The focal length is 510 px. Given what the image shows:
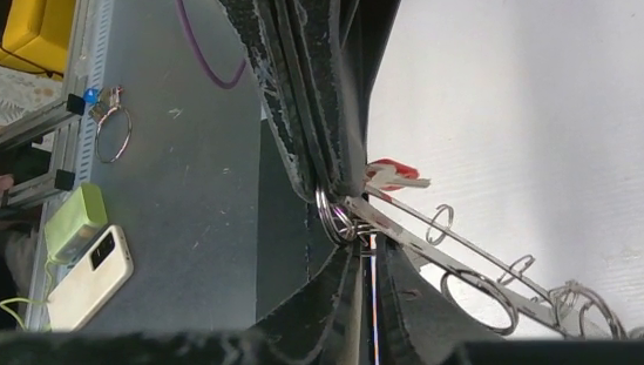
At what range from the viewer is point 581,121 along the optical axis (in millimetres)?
362

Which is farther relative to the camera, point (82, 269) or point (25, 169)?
point (25, 169)

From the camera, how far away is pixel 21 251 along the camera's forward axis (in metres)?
0.90

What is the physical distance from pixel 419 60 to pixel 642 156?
0.21 m

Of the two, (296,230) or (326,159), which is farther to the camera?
(296,230)

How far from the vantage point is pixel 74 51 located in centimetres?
90.1

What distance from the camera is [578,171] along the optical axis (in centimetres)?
35.5

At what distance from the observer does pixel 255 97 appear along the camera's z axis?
23.27 inches

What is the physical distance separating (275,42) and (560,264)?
0.31m

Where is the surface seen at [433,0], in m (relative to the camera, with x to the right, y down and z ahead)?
(0.107, -0.173, 0.474)

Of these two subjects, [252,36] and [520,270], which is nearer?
[252,36]

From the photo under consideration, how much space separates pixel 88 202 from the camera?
0.71 m

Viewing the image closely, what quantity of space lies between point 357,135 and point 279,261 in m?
0.39

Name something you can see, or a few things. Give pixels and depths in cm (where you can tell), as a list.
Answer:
- ring [514, 318]
- phone [92, 275]: 68.1 cm

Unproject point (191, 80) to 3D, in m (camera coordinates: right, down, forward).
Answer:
(-0.166, -0.132, 0.674)

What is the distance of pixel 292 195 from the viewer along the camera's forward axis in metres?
0.52

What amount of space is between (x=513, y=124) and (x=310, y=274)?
227mm

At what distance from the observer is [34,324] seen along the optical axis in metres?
0.76
